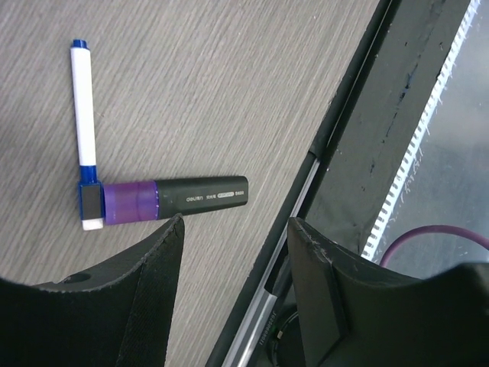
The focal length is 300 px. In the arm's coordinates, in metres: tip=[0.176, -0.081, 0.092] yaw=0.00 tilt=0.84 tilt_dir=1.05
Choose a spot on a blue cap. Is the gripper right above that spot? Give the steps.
Blue cap: at (80, 43)
Where the gripper would land: (190, 196)
Gap right in the picture ~ -0.060 m
Gap up in the picture ~ 0.093 m
Picture right, in the arm's axes = (cos(yaw), sin(yaw)) = (cos(0.00), sin(0.00)) = (1.000, 0.000)
Picture up, in the arm's axes = (-sin(yaw), cos(yaw)) = (0.000, 1.000)
Move = gap right * picture right + gap up * picture up = -0.060 * (1.000, 0.000) + 0.093 * (0.000, 1.000) = (-0.060, 0.093) m
Target = tip + move = (0.176, -0.081) + (-0.060, 0.093) = (0.116, 0.012) m
Distance to move = sqrt((-0.060)**2 + 0.093**2) = 0.111 m
Lined up (within 0.02 m)? 0.111 >= 0.02, so no
